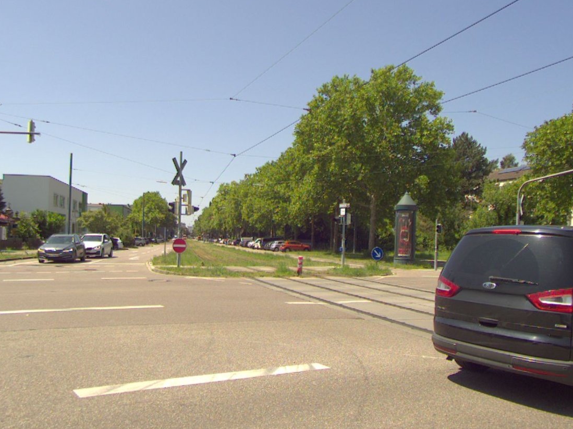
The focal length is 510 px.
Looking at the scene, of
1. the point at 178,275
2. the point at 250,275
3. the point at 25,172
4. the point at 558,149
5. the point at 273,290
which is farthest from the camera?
the point at 25,172

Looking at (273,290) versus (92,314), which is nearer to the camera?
(92,314)

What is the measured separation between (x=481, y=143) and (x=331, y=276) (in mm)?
63190

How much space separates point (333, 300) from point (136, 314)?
5370mm

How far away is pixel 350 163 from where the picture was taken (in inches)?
1677

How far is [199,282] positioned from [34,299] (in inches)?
221

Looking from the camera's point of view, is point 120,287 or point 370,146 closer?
point 120,287

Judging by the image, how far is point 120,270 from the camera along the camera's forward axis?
18.5 metres

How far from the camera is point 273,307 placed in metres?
10.6

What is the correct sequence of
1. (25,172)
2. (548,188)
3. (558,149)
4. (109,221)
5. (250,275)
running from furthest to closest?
(25,172), (109,221), (548,188), (558,149), (250,275)

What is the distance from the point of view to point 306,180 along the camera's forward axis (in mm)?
48125

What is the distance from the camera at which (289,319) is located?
8901mm

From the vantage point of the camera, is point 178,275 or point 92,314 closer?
point 92,314

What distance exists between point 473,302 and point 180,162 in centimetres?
2023

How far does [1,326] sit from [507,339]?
642 centimetres

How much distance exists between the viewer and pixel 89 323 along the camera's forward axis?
7645 millimetres

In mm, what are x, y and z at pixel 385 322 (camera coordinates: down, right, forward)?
(1906, 1784, 9657)

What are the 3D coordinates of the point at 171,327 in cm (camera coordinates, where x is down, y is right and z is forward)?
(167, -178, 770)

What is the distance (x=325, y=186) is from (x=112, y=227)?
3700 centimetres

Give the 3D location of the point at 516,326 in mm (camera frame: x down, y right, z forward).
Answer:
(913, 1913, 4591)

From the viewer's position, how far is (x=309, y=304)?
37.3 ft

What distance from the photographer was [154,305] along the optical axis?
9.69 m

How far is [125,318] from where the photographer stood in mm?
8122
